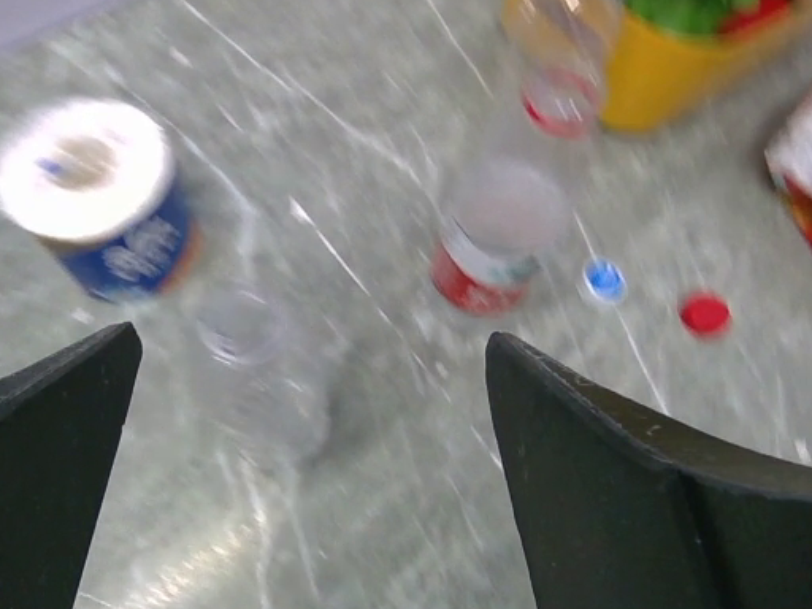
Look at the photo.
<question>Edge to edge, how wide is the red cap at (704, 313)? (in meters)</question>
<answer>about 0.034 meters</answer>
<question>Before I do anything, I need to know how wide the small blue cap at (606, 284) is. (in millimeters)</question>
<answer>about 31 millimeters</answer>
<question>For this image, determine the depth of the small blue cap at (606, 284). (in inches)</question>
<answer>about 17.9 inches</answer>
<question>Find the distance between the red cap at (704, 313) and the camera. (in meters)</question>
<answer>about 0.439 meters</answer>
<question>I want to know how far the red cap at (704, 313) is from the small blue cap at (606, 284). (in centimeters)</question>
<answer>about 6.9 centimeters</answer>
